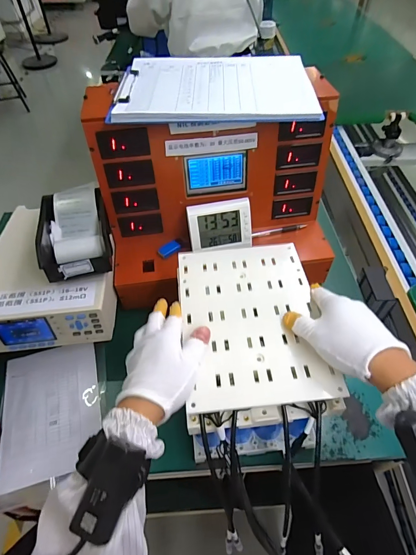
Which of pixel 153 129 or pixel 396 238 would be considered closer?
pixel 153 129

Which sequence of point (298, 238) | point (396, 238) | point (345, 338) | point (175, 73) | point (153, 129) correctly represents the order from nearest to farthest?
point (345, 338) < point (153, 129) < point (175, 73) < point (298, 238) < point (396, 238)

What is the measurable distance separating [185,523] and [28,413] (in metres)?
0.698

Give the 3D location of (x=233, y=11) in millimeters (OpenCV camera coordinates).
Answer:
(87, -919, 1157)

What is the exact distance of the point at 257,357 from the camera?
38.8cm

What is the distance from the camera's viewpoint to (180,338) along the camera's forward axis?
384mm

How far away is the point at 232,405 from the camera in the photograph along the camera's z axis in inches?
14.27

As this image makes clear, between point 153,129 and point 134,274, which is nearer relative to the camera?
point 153,129

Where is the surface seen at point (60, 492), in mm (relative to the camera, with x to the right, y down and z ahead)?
(-128, 186, 290)

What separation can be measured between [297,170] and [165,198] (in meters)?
0.241

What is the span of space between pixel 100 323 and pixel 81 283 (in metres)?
0.075

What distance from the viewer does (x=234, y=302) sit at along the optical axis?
0.439 metres

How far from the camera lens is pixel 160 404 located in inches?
12.76

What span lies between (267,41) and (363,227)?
1.285 m

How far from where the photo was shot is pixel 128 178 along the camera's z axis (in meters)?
0.564

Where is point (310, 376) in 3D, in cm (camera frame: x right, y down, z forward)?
(11.3, 10.9, 37.0)

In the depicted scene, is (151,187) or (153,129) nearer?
(153,129)

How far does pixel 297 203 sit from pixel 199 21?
88.2 cm

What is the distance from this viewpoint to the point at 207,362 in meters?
0.385

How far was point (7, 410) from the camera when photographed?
1.737 feet

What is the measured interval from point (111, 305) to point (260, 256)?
0.869ft

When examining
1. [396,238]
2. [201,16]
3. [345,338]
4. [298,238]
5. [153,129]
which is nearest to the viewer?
[345,338]

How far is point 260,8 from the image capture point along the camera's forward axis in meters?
1.218
